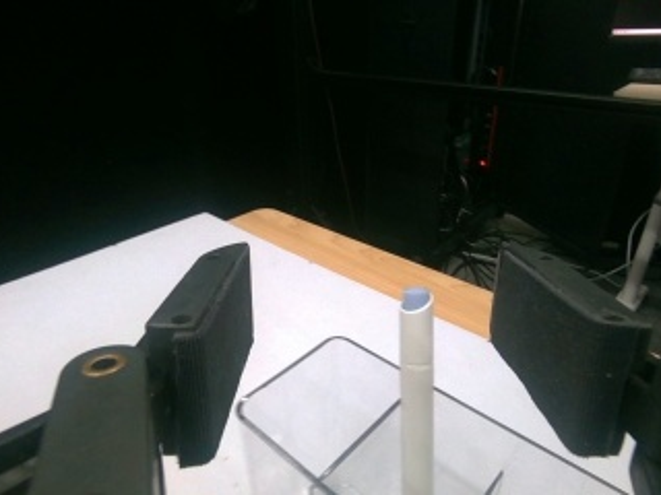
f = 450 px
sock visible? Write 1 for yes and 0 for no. 0
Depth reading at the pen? Roughly 0.6 feet.
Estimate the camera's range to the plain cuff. I don't see any plain cuff in this image.
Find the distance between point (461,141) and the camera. Roughly 5.8 feet.
